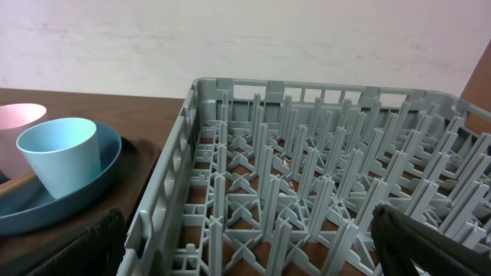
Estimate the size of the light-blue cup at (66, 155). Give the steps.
Actual size ≈ 9.1 cm
Endpoints: (49, 121), (82, 187)
Size in the image = √((82 − 49)² + (187 − 121)²) = 74 px
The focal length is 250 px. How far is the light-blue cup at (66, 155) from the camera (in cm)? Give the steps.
Depth = focal length × actual size ÷ size in the image = 250 × 9.1 ÷ 74 = 30.7 cm
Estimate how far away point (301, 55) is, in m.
0.558
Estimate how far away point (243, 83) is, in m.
0.316
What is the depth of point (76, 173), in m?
0.282
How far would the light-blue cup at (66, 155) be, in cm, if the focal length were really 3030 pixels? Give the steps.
Depth = focal length × actual size ÷ size in the image = 3030 × 9.1 ÷ 74 = 372.6 cm
